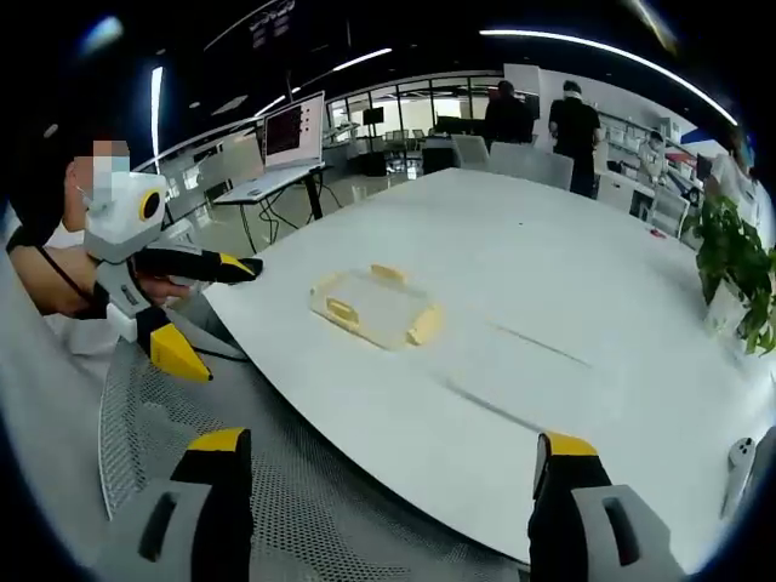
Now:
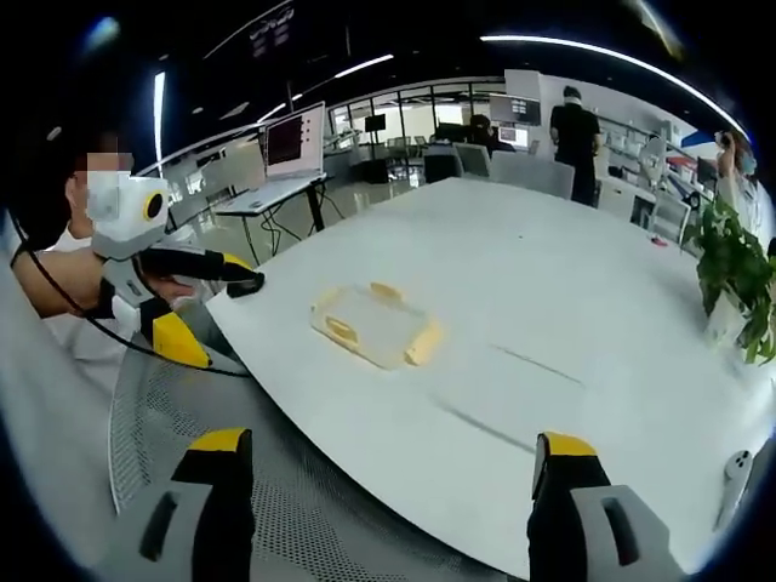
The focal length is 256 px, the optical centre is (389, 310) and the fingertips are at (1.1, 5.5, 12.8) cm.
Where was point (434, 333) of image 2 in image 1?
[435, 313]
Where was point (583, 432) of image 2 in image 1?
[586, 423]
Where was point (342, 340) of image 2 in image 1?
[343, 321]
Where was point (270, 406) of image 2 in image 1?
[269, 390]
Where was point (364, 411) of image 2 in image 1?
[365, 393]
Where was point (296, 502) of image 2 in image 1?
[296, 493]
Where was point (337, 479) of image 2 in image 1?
[339, 464]
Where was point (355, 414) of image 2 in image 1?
[357, 395]
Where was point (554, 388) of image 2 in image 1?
[558, 369]
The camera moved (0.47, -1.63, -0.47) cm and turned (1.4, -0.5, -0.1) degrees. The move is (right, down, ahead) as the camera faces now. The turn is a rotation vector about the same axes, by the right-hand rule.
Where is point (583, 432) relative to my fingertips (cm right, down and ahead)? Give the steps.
In image 1: (586, 423)
Lens distortion: too large to triangulate
Depth ~ 19.0 cm
Right of the camera ~ 20.6 cm
Down from the camera ~ 13.0 cm
From the fingertips = (right, down, depth) - fingertips = (20.6, 13.0, 19.0) - (1.1, 5.5, 12.8) = (19.5, 7.5, 6.2) cm
Between the fingers? no
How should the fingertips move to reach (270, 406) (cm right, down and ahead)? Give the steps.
In image 1: (269, 390)
Lens distortion: too large to triangulate
Depth ~ 28.1 cm
Right of the camera ~ -14.8 cm
Down from the camera ~ 12.1 cm
From the fingertips = (right, down, depth) - fingertips = (-14.8, 12.1, 28.1) - (1.1, 5.5, 12.8) = (-15.9, 6.6, 15.3) cm
Between the fingers? no
